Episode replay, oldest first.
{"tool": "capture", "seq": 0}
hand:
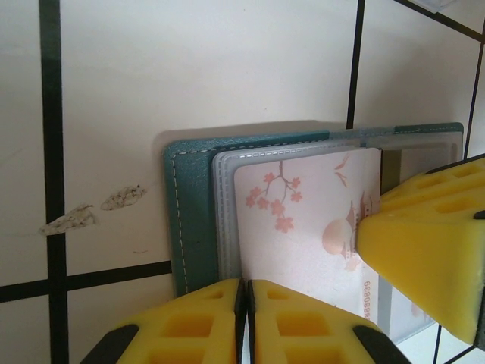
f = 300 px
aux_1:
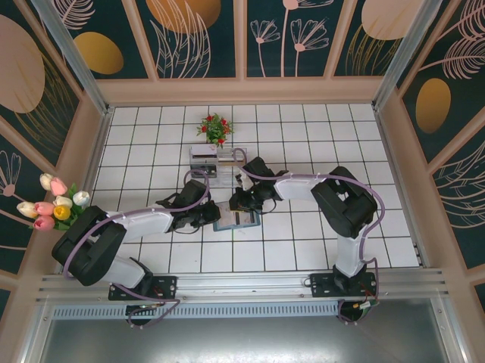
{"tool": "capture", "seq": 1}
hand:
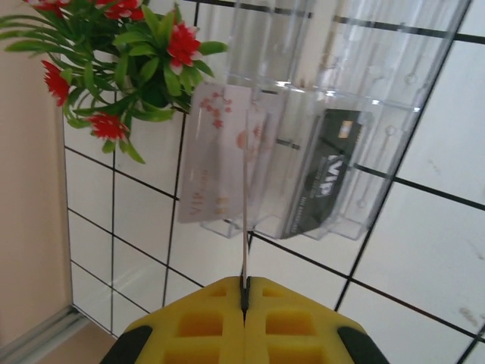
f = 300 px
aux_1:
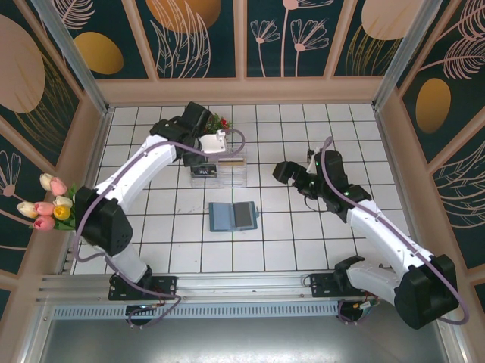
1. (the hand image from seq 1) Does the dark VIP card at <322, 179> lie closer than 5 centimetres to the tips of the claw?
No.
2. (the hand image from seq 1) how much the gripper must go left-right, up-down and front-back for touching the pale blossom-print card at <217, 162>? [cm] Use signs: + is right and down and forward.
-1.6, -0.4, 9.7
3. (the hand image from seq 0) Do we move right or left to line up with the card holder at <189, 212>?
left
